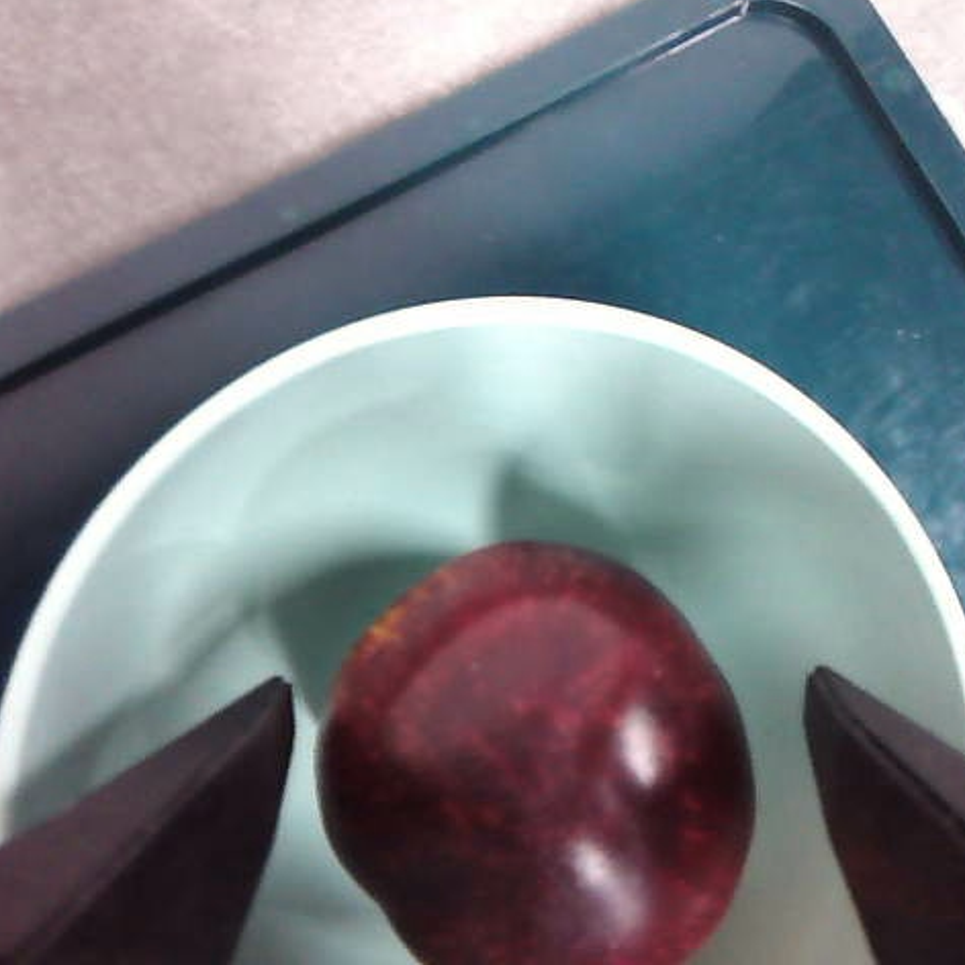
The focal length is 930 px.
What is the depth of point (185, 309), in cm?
16.6
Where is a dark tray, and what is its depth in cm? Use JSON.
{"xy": [726, 166], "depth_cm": 19.3}
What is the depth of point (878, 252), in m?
0.198
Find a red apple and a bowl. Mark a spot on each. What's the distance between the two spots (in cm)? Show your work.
Red apple: pixel (540, 792), depth ≈ 10.1 cm
Bowl: pixel (411, 438), depth ≈ 14.0 cm
Offset in the image plane ≈ 4.5 cm
Depth offset = 14.0 − 10.1 = 3.9 cm
Distance = √(offset in the image plane² + depth offset²) = √(4.5² + 3.9²) = 6.0 cm
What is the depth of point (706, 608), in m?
0.163
